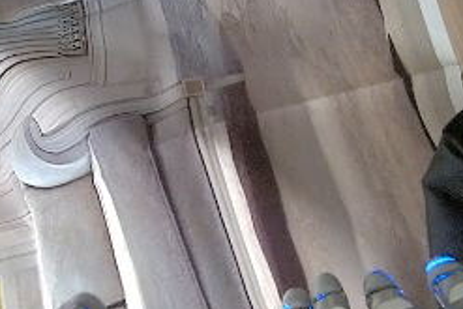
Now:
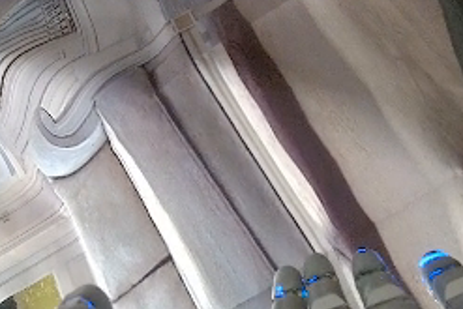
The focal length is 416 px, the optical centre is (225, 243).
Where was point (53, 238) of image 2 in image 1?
[9, 243]
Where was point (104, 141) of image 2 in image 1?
[87, 171]
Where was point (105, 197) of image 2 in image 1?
[75, 223]
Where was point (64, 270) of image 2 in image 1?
[12, 280]
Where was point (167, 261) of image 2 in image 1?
[120, 305]
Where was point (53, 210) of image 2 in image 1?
[17, 215]
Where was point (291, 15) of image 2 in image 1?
[295, 119]
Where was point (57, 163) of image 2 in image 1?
[33, 173]
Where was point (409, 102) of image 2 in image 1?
[382, 238]
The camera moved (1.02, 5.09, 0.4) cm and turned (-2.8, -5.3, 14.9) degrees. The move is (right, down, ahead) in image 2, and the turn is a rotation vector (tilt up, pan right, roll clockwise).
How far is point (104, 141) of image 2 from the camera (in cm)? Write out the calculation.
In image 1: (87, 171)
Lens distortion: small, but non-square pixels can throw off triangulation
Depth ≈ 51.5 cm
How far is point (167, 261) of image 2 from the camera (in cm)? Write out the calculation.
In image 1: (120, 305)
Lens distortion: small, but non-square pixels can throw off triangulation
Depth ≈ 53.4 cm
